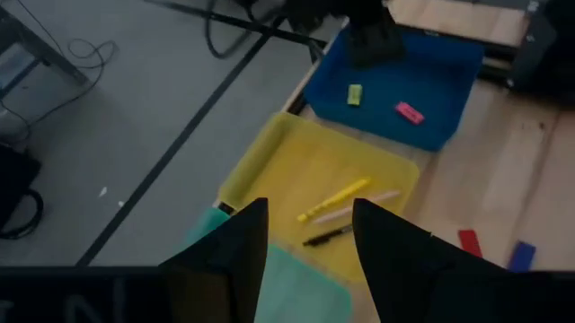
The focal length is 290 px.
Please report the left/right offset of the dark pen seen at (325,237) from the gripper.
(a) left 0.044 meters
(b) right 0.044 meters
b
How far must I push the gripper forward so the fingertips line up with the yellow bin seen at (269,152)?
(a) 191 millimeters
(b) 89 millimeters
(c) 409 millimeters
c
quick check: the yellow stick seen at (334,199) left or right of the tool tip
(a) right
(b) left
a
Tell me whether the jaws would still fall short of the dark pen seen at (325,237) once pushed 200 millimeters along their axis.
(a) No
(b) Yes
b
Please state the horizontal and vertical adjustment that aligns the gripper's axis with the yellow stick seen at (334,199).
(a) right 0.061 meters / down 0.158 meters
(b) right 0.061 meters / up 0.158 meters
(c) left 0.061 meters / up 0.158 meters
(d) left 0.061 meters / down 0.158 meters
a
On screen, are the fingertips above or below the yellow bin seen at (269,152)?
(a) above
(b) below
b
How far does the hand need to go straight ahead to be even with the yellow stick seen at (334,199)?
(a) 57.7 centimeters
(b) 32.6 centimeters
b
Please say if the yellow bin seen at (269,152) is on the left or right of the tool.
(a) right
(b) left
b
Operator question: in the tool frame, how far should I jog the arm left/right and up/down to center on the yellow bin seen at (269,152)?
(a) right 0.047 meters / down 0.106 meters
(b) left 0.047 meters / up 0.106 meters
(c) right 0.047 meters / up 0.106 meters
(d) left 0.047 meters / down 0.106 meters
d
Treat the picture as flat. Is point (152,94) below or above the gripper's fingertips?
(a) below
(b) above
b
